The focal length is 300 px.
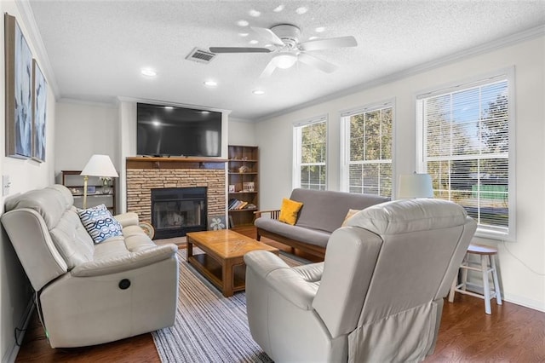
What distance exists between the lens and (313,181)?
5.42 m

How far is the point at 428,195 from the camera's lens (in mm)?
3012

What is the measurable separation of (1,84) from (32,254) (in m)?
1.00

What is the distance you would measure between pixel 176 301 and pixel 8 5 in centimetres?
223

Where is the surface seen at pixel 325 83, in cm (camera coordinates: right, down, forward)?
(75, -138, 420)

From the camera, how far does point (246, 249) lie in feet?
10.3

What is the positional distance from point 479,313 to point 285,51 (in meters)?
2.92

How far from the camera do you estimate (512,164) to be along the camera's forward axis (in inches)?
110

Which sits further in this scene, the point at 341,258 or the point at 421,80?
the point at 421,80

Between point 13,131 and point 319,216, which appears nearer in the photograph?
point 13,131

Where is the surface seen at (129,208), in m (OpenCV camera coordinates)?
(-2.45, 0.46, 5.08)

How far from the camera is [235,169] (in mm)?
6836

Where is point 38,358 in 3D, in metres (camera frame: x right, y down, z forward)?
(-1.49, 1.13, 1.90)

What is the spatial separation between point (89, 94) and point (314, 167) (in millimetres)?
3892

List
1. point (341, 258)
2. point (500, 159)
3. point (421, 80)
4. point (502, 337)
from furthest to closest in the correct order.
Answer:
point (421, 80)
point (500, 159)
point (502, 337)
point (341, 258)

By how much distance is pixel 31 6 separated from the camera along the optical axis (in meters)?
2.29

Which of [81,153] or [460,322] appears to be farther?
[81,153]

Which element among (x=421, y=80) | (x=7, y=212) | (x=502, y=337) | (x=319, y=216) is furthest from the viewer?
(x=319, y=216)

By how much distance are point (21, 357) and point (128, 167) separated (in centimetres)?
356

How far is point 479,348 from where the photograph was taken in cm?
206

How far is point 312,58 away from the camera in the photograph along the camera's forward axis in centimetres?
276

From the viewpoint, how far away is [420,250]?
1.40 meters

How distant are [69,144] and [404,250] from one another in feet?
18.6
